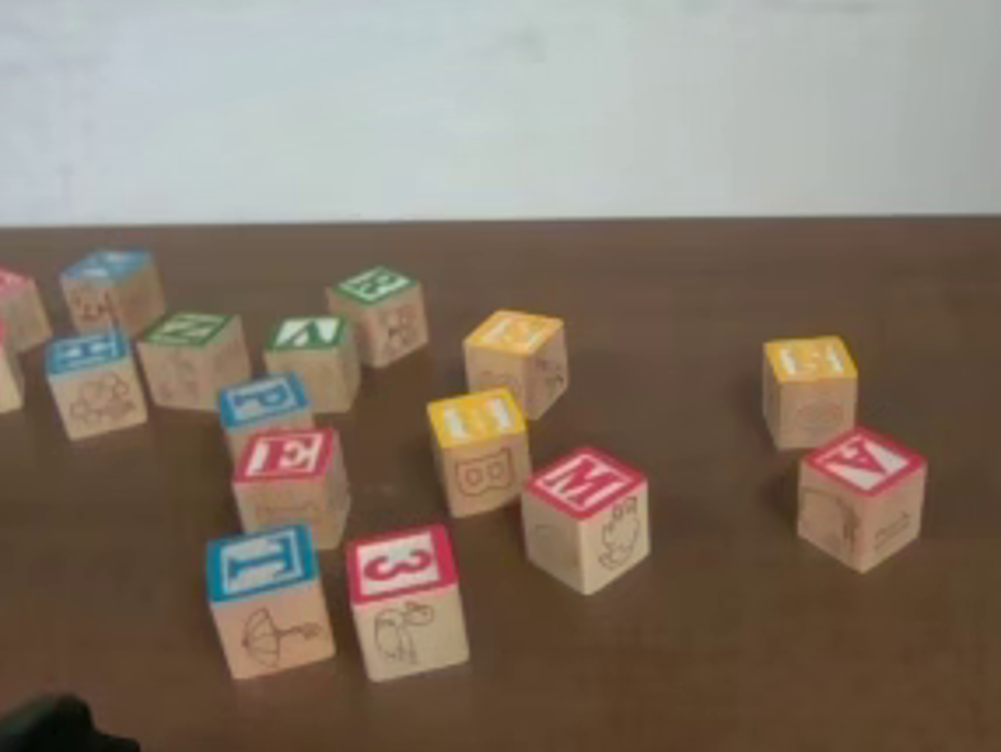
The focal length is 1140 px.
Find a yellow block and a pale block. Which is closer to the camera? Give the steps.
Yellow block: at (477, 414), depth ≈ 40.2 cm
Pale block: at (859, 473), depth ≈ 36.5 cm
Depths: 36.5 < 40.2
Answer: pale block
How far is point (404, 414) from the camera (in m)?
0.462
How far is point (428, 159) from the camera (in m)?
0.618
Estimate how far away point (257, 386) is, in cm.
41.6
